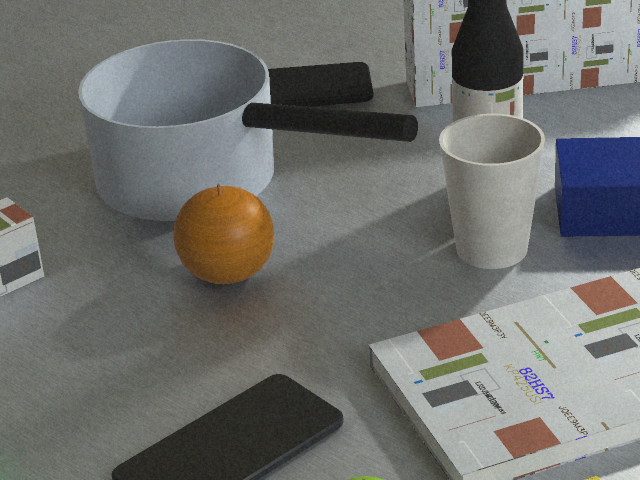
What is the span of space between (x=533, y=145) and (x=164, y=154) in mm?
314

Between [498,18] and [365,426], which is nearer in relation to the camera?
[365,426]

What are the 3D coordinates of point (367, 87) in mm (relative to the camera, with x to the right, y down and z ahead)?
(47, -151, 1562)

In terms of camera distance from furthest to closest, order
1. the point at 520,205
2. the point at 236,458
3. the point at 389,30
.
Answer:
the point at 389,30, the point at 520,205, the point at 236,458

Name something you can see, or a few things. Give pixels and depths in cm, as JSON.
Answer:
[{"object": "pot", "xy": [201, 149], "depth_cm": 135.3}, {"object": "phone", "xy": [239, 436], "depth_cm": 112.6}]

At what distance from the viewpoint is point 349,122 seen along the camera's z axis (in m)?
1.292

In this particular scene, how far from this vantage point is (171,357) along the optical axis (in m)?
1.223

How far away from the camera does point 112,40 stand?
170.6cm

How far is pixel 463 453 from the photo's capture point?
107.9 centimetres

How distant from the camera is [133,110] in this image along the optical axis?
1493mm

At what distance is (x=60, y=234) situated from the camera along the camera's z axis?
138.2cm

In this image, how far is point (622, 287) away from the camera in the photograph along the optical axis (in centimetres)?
123.1

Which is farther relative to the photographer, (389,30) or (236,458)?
(389,30)

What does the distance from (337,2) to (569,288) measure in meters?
0.626

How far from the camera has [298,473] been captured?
3.612 feet

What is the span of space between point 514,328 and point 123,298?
32.4 cm

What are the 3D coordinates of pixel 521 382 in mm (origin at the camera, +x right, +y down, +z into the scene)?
(145, 103, 1140)

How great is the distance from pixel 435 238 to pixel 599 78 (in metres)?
0.311
